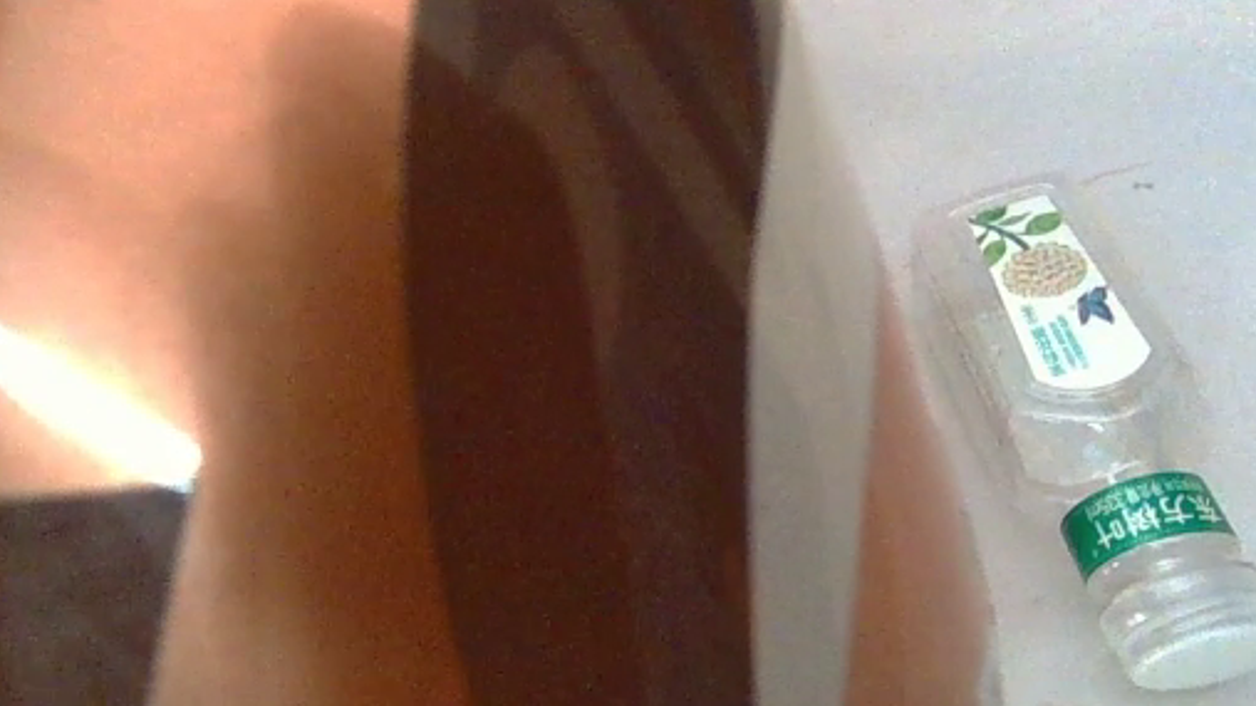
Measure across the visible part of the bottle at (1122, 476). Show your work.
Real size ≈ 16.1 cm
Edges: (966, 202), (1236, 676)
Apparent size = √((1236 - 966)² + (676 - 202)²) = 546 px
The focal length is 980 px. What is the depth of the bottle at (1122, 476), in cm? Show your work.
Depth = focal length · real size / apparent size = 980 · 16.1 / 546 = 28.9 cm
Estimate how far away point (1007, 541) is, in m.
0.315
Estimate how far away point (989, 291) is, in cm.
30.7
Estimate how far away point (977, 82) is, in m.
0.433
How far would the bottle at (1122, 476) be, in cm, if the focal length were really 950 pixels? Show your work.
Depth = focal length · real size / apparent size = 950 · 16.1 / 546 = 28.0 cm
